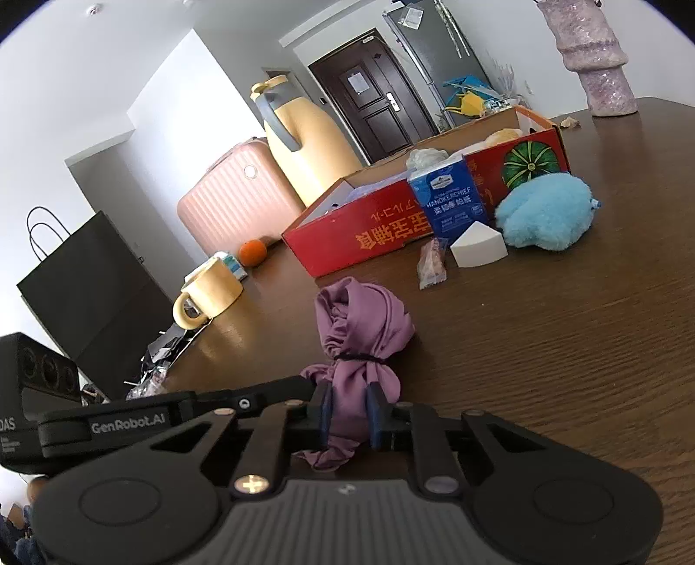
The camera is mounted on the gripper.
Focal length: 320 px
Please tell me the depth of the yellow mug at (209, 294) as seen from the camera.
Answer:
The yellow mug at (209, 294) sits about 52.7 centimeters away.
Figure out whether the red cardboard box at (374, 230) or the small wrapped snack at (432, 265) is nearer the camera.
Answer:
Pretty sure it's the small wrapped snack.
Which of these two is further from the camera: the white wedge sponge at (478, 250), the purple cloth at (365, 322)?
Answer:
The white wedge sponge is the farther one.
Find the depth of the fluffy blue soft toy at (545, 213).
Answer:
It's about 19.3 centimeters away.
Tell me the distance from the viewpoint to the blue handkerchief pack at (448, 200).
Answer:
It's roughly 26.0 centimeters from the lens.
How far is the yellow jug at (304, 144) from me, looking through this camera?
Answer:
The yellow jug at (304, 144) sits about 51.5 centimeters away.
